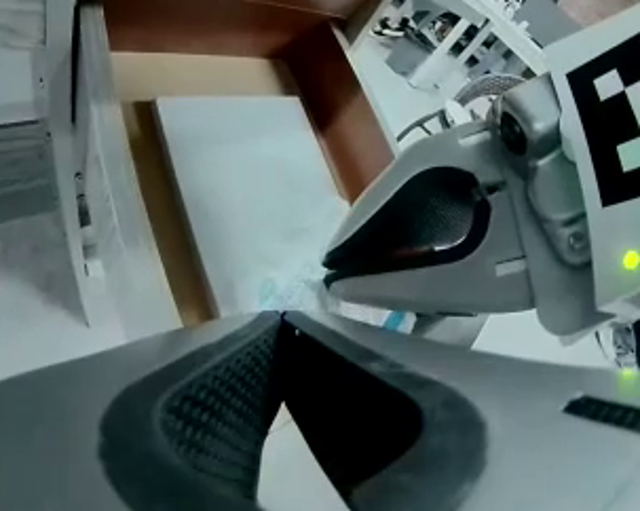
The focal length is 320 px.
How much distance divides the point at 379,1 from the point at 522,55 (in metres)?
1.979

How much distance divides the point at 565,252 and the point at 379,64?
2313 millimetres

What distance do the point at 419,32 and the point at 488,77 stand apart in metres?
1.686

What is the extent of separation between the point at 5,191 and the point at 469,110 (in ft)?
4.349

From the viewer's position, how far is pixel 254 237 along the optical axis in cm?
17.7

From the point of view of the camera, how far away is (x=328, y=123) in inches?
9.48

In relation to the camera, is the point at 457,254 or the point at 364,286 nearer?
the point at 457,254

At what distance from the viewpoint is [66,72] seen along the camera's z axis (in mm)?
102

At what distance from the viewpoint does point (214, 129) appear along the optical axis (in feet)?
0.568

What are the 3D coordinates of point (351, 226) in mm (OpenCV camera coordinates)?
(17, -15, 174)

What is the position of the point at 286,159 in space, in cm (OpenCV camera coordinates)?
(-2.2, -6.4, 20.6)

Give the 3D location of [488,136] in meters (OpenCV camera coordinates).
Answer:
(0.081, -0.052, 0.136)

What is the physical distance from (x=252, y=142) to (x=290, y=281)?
3.57 inches

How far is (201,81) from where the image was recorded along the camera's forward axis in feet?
0.603

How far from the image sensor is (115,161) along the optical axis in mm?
95

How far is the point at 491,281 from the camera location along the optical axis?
0.125 meters

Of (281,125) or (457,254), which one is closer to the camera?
(457,254)

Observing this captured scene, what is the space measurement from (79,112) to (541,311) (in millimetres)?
216

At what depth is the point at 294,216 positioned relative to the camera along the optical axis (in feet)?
0.651

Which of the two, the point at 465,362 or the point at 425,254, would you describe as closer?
the point at 465,362

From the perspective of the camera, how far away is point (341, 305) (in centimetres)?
17.8

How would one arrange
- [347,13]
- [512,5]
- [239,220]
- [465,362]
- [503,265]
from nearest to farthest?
1. [465,362]
2. [503,265]
3. [239,220]
4. [347,13]
5. [512,5]

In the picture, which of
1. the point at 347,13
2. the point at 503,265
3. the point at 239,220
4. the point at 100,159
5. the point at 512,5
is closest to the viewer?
the point at 100,159
